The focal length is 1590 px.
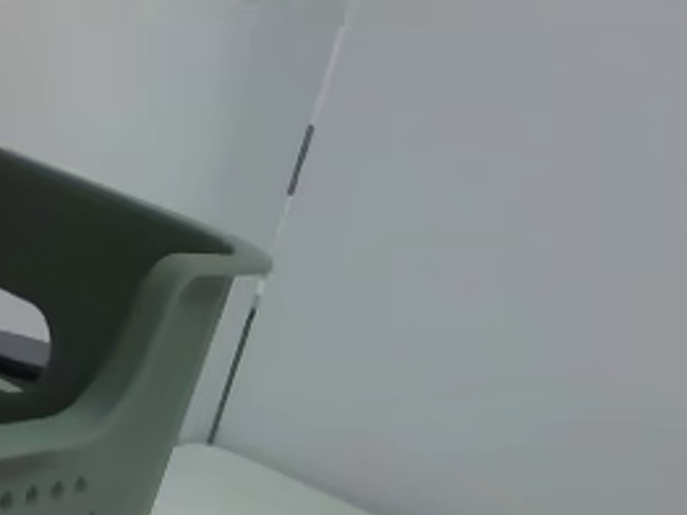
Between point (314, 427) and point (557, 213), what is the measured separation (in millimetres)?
196

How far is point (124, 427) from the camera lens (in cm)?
34.8

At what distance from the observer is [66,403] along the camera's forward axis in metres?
0.433

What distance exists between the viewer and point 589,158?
92.3cm

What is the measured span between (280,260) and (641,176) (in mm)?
220

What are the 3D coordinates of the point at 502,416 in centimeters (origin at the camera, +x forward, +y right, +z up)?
(94.1, 9.3, -9.4)

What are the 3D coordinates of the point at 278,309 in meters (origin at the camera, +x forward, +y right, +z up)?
(0.988, -0.040, -0.032)

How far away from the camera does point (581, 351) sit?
0.925 m

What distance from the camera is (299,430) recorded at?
0.984 metres

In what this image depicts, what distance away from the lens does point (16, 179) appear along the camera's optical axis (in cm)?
44.0

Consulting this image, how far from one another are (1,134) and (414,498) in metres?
0.378

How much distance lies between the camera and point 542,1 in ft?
3.057

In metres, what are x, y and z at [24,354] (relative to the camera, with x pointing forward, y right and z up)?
(0.524, -0.106, -0.032)

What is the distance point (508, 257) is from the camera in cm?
93.9

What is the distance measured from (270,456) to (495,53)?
278 mm

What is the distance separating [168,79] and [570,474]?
328mm

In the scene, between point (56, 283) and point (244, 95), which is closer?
point (56, 283)

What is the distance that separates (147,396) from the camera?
352mm

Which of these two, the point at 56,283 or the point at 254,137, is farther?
the point at 254,137

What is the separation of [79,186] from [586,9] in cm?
54.6
